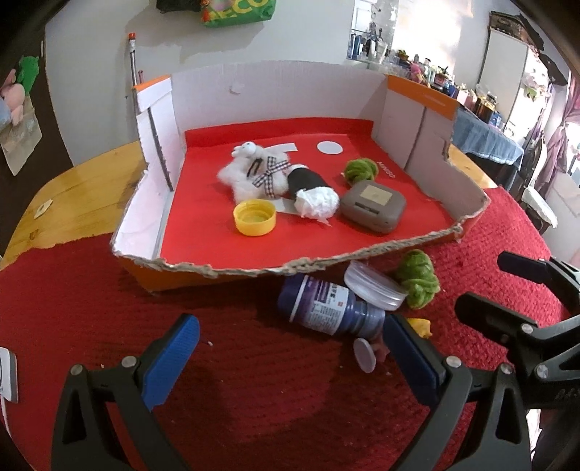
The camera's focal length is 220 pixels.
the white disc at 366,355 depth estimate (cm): 10.4
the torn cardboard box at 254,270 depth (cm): 9.5
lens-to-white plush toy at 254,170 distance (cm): 17.9
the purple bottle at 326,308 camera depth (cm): 10.5
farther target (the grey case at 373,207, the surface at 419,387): grey case at 373,207
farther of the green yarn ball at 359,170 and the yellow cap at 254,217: green yarn ball
